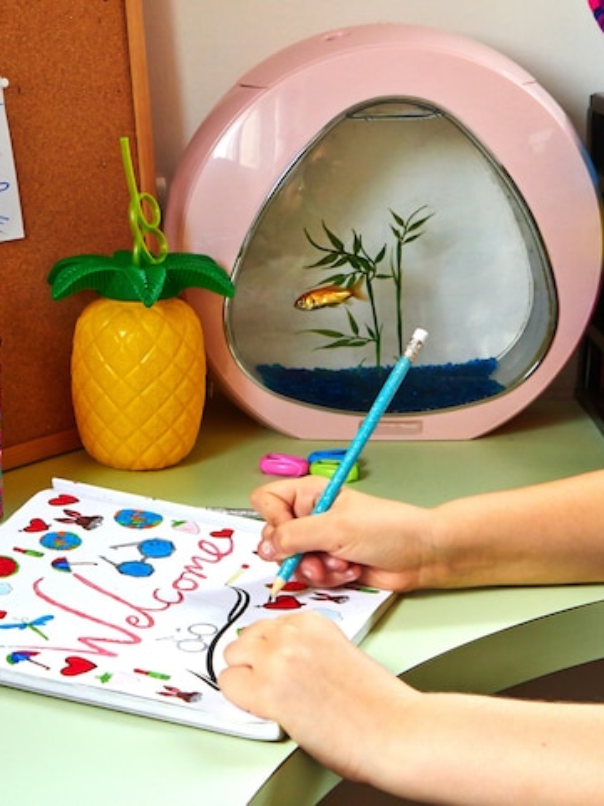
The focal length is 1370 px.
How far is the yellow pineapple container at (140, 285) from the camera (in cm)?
101.0
